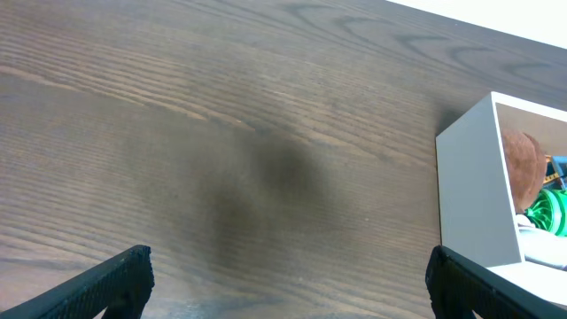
Report the depth value at point (28, 259).
A: 170 mm B: 112 mm C: 73 mm D: 259 mm
D
Report the depth value at point (393, 212).
A: 1005 mm B: 586 mm C: 342 mm
C
Report the depth value at point (221, 156).
A: 753 mm B: 225 mm C: 504 mm D: 337 mm
D
Report the depth value at point (391, 85).
A: 721 mm B: 1957 mm C: 1188 mm D: 438 mm
D
Report the depth value at point (369, 178).
A: 170 mm B: 357 mm C: 39 mm D: 81 mm
B
Report the depth value at point (264, 12).
A: 219 mm B: 103 mm C: 465 mm D: 988 mm
C
Distance of point (313, 277) from the lens?
A: 703 mm B: 190 mm C: 455 mm D: 294 mm
D
What's the distance between point (369, 178) and point (28, 259)?
A: 1257 mm B: 359 mm C: 671 mm
B
